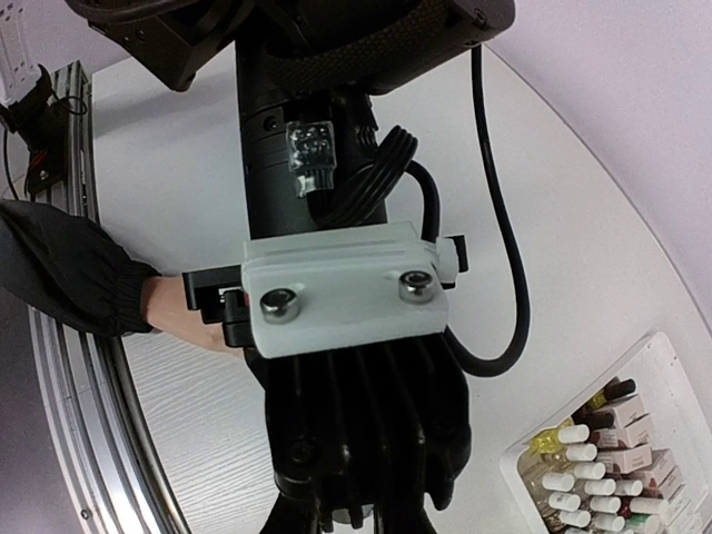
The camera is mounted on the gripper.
range to the spot at (569, 239)	439 mm
range to the white tray at (661, 376)	360 mm
range to the spot at (592, 384)	356 mm
range to the spot at (648, 194)	466 mm
range to the spot at (628, 236)	449 mm
range to the spot at (320, 37)	103 mm
